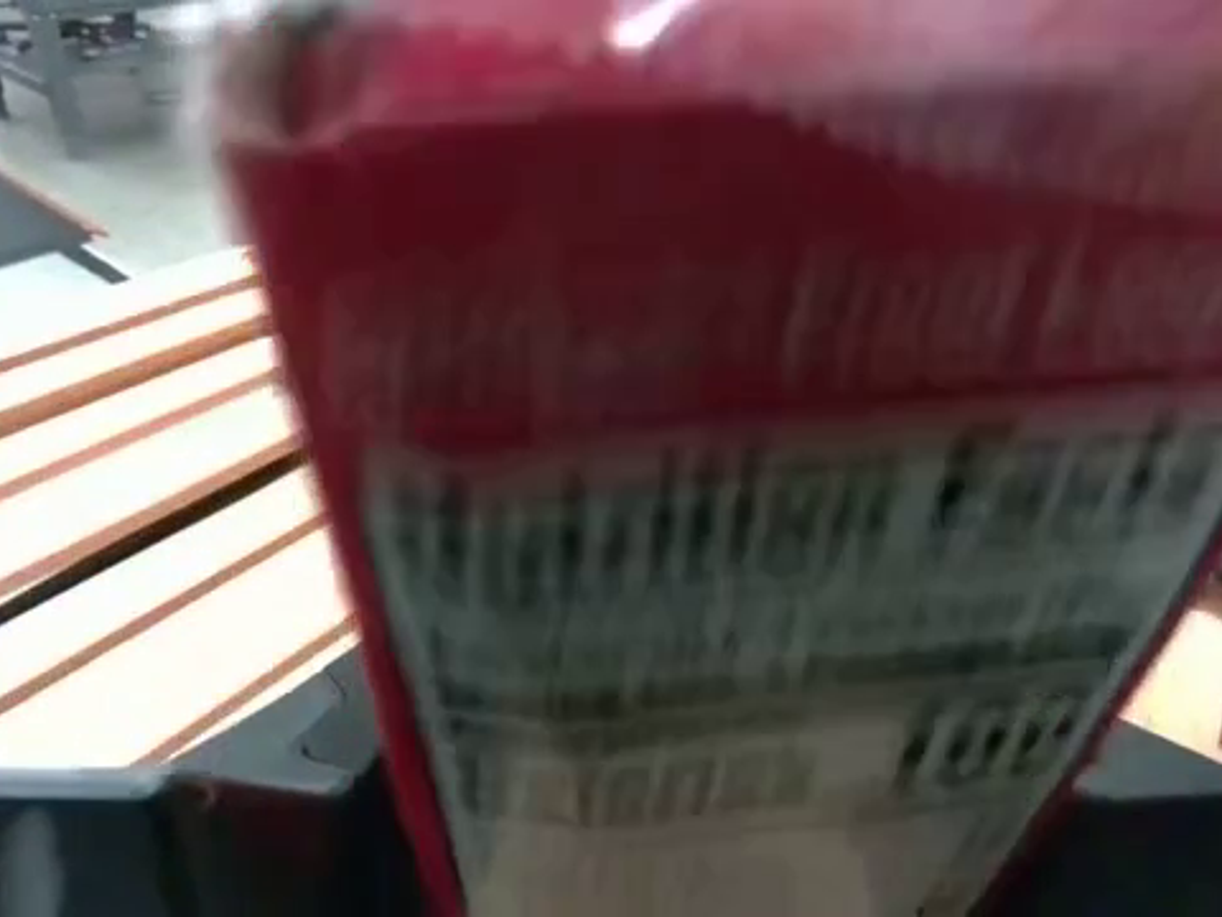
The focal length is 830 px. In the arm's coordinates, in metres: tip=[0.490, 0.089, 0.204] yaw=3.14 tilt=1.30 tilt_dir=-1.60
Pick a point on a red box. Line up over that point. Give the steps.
Red box: pixel (823, 314)
Spot straight below the gripper: (621, 799)
Gap right in the image ≈ -0.003 m
Gap up in the image ≈ -0.039 m (as if seen from straight overhead; perspective puts the point's pixel above the landing spot)
Image right, in the arm's axes = (cos(yaw), sin(yaw)) = (cos(3.14), sin(3.14)) = (-1.000, 0.002)
Image up, in the arm's axes = (-sin(yaw), cos(yaw)) = (-0.002, -1.000)
Move = gap right × image right + gap up × image up = -0.003 × (-1.000, 0.002) + (-0.039) × (-0.002, -1.000) = (0.003, 0.039) m
Target = tip + move = (0.490, 0.089) + (0.003, 0.039) = (0.493, 0.128) m
Distance to move = √(0.003² + 0.039²) = 0.039 m
Lined up already (within 0.02 m)? 0.039 ≥ 0.02, so no
